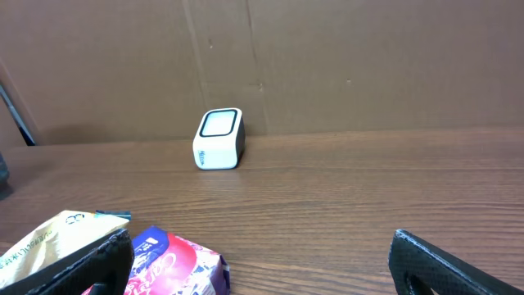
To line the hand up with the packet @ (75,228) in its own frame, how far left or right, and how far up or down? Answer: left: 237 millimetres, down: 164 millimetres
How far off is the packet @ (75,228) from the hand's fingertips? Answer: ~345 millimetres
